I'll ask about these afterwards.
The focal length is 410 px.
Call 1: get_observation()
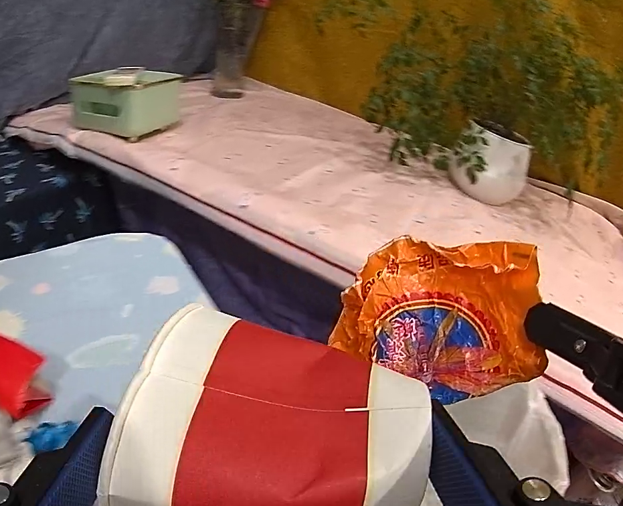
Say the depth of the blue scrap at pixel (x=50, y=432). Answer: About 23.5cm
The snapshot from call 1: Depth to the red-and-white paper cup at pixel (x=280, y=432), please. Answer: About 9.6cm
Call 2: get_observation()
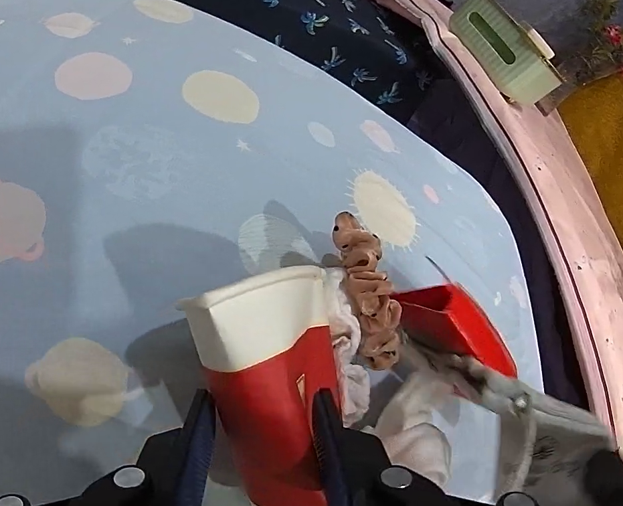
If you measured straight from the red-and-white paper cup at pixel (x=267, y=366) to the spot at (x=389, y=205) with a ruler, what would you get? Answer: About 22.4cm
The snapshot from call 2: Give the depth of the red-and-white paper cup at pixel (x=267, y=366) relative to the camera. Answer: About 9.7cm
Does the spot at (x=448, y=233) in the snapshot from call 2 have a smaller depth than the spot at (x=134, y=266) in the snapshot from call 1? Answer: Yes
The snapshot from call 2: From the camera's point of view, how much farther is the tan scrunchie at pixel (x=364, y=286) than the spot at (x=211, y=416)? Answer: About 6.9cm
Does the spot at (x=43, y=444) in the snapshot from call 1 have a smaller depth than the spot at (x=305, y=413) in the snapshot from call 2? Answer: No
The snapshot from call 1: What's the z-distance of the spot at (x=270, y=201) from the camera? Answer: About 54.4cm
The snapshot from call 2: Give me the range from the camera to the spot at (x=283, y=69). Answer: About 31.0cm
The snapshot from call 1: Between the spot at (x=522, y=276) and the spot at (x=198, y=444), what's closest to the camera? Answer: The spot at (x=198, y=444)
